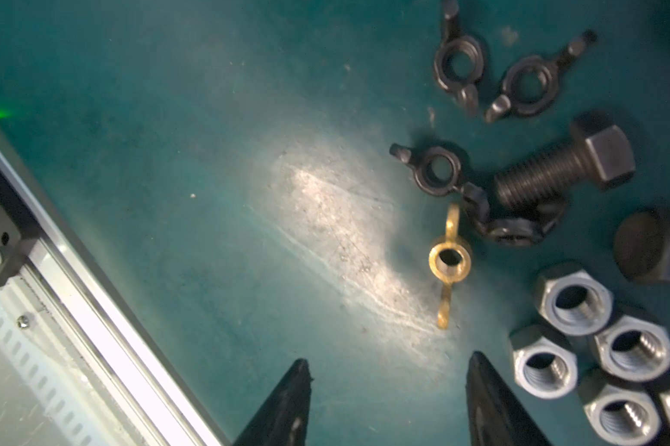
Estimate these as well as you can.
[request] Which would a tape measure from the camera show a smaller reading for, the aluminium rail at pixel (98, 319) or the brass wing nut at pixel (448, 260)?
[reply] The brass wing nut.
[request] From the camera's view, which side of the brass wing nut at pixel (448, 260) faces away from the aluminium rail at pixel (98, 319), right or left, so a sideways reach there won't hit the aluminium rail at pixel (98, 319)?
[reply] Right.
[request] Would a rule saying the gripper must be to the left of the aluminium rail at pixel (98, 319), in the camera's view, be satisfied?
[reply] No.
